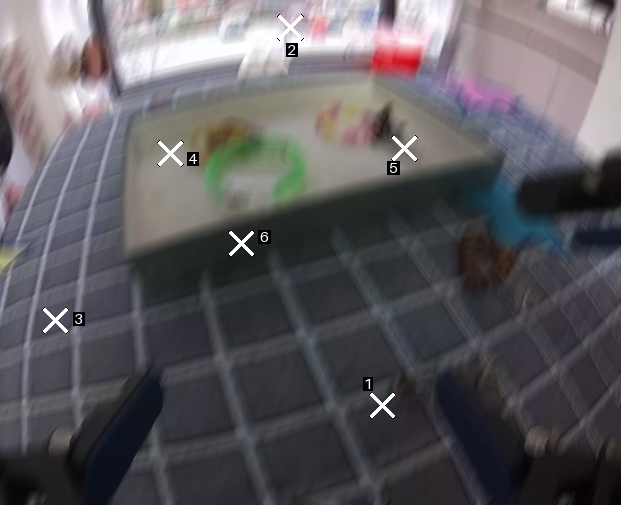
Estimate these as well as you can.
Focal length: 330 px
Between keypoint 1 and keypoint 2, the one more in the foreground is keypoint 1.
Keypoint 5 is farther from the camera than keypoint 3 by 11.7 cm.
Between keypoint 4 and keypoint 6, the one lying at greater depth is keypoint 4.
